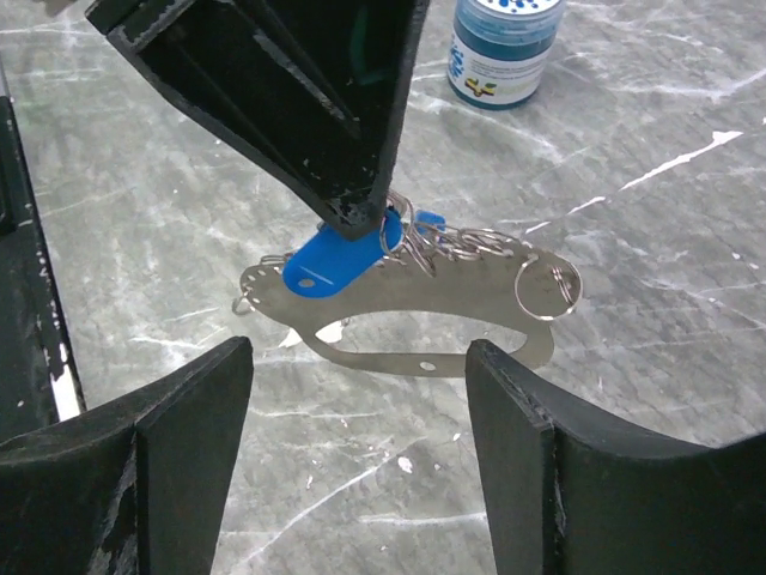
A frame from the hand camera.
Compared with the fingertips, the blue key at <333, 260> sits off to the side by 0.4 inches left.
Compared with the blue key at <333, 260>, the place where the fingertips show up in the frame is lower.
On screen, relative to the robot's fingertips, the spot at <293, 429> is lower.
